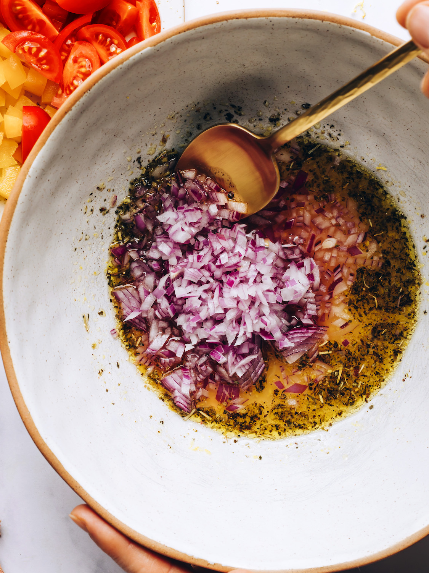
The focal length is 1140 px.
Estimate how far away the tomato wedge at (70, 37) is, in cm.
53.4
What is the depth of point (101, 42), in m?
0.53
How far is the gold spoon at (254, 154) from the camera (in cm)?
52.1
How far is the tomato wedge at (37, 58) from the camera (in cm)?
52.7
